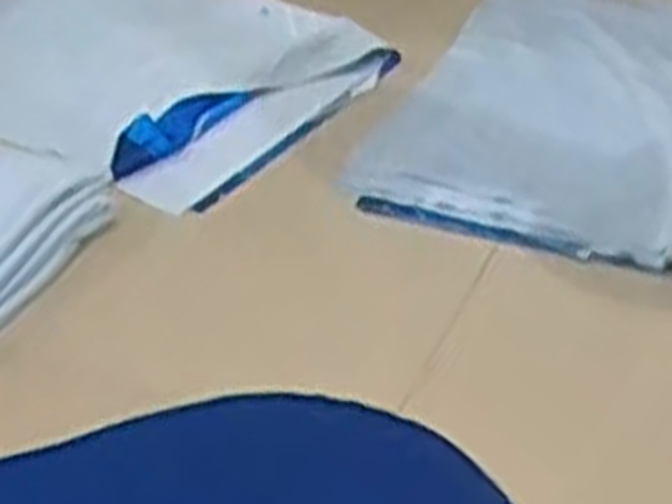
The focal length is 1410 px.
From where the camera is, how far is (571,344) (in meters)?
1.010

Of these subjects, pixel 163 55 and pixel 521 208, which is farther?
pixel 163 55

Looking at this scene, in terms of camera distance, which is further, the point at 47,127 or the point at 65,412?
the point at 47,127

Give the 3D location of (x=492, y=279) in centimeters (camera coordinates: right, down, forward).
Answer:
(11.9, 2.1, 107.1)

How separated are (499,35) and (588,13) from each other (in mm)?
95

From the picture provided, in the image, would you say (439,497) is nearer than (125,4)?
Yes

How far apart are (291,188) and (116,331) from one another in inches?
8.10

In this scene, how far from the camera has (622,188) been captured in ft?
3.840

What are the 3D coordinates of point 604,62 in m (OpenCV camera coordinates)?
(0.254, -0.180, 1.343)

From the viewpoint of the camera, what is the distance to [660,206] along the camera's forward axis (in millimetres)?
1134

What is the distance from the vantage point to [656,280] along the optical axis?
106.7 centimetres

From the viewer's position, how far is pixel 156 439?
93.6 centimetres

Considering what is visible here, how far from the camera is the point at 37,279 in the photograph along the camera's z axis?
3.605 ft

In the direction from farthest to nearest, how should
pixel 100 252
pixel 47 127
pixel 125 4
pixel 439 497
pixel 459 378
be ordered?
pixel 125 4 > pixel 47 127 > pixel 100 252 > pixel 459 378 > pixel 439 497

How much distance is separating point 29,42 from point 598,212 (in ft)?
2.013

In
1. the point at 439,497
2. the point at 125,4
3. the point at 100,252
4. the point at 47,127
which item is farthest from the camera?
the point at 125,4

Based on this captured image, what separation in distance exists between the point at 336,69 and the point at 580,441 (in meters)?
0.539

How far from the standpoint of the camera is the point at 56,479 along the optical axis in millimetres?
911

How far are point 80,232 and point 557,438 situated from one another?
0.425 m

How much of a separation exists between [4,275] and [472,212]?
14.76 inches

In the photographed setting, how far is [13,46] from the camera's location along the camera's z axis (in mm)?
1416

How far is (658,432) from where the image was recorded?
945 millimetres

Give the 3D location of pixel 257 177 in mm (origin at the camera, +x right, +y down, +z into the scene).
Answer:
(-67, -63, 1206)
